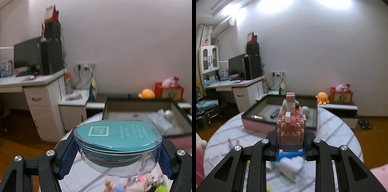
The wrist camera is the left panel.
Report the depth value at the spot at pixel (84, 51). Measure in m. 1.351
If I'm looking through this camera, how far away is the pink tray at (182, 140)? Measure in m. 0.234
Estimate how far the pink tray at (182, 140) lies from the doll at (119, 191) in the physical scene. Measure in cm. 20.3
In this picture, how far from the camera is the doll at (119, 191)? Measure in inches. 6.4
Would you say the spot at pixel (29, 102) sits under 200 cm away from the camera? yes
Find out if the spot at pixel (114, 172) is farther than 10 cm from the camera no
